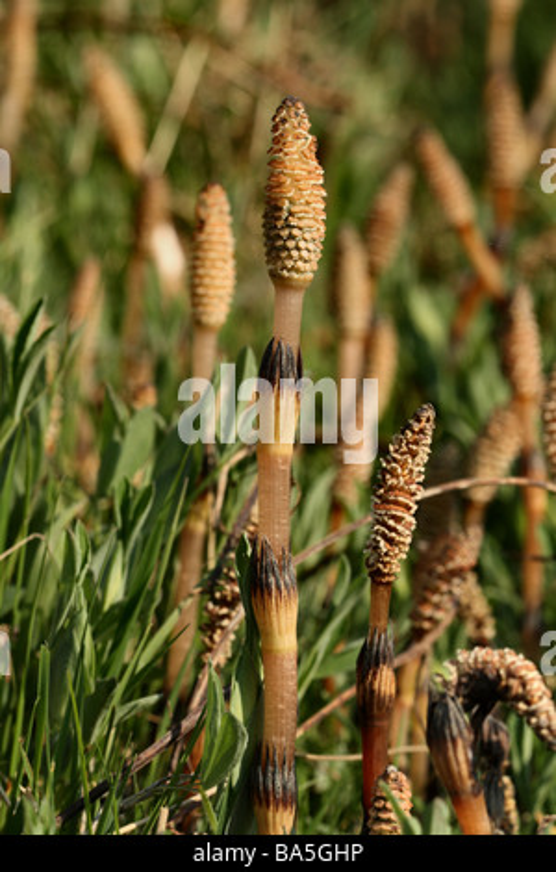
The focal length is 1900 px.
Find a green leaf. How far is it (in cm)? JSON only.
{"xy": [223, 752], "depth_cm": 30.5}
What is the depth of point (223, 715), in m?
0.301
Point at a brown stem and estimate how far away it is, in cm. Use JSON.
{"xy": [188, 590], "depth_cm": 36.4}
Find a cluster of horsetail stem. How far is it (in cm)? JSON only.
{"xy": [275, 448], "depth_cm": 30.4}
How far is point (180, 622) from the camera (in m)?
0.363
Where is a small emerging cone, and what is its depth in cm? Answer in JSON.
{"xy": [397, 507], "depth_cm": 29.6}
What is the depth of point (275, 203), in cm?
29.6
